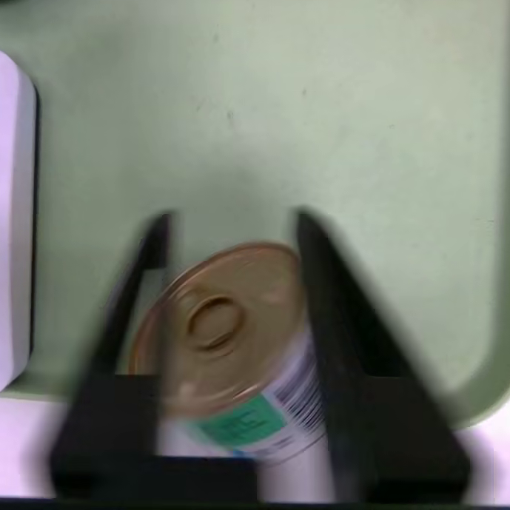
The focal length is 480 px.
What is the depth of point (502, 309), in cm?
17.9
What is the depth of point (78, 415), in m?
0.074
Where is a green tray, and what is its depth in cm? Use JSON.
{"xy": [253, 96], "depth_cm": 19.0}
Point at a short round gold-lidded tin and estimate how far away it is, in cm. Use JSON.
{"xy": [240, 374], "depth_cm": 11.7}
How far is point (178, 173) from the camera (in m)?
0.194
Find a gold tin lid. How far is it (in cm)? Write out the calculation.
Position in the image: (233, 301)
Edges: (178, 276), (275, 376)
Size in the image = √((275 − 178)² + (376 − 276)²) = 139 px
Physical size ≈ 3.6 cm
Distance = focal length × physical size / size in the image = 480 × 3.6 / 139 = 12.4 cm
